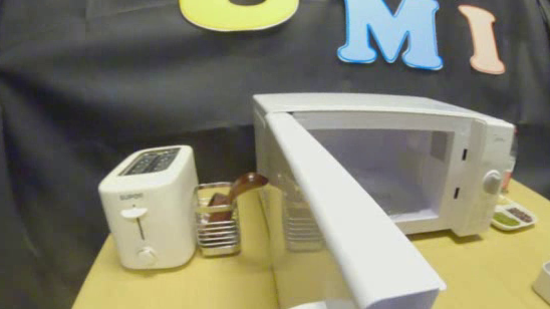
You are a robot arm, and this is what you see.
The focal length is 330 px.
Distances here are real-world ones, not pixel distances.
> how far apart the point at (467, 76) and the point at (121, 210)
Approximately 109.1cm
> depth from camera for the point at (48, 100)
Approximately 66.6cm
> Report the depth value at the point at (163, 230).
Approximately 46.3cm
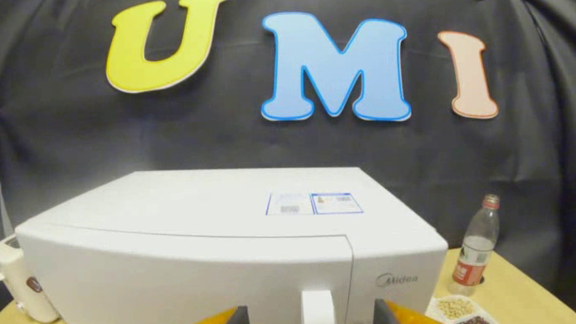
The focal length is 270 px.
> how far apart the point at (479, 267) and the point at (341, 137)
Approximately 42.8cm
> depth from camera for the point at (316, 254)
Approximately 16.6cm
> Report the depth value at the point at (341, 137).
Approximately 59.7cm
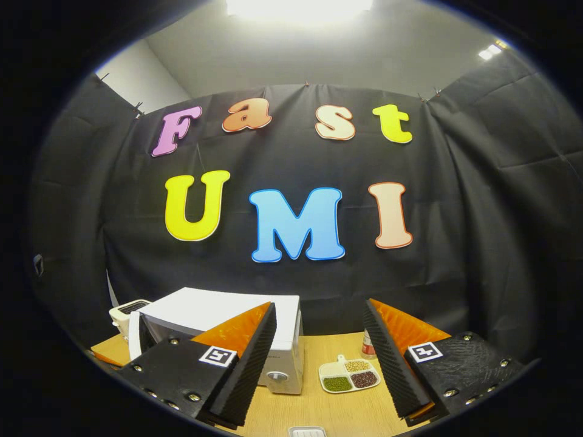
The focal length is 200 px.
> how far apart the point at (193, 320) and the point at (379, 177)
Approximately 79.3cm
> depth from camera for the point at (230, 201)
Approximately 68.6cm
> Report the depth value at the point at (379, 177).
Approximately 68.3cm
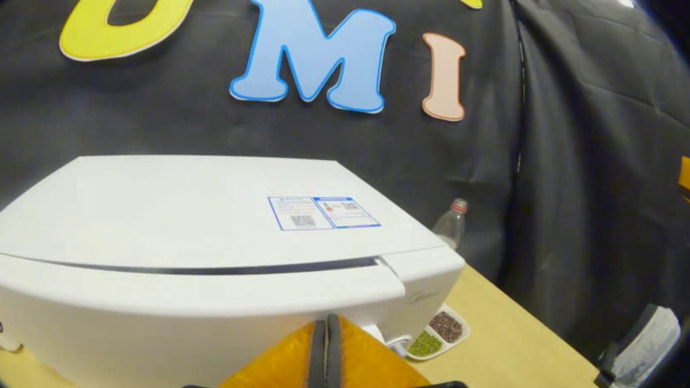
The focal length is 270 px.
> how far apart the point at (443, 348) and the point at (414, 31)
Approximately 82.4cm
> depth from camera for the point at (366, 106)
Approximately 60.1cm
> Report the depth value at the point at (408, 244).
Approximately 21.4cm
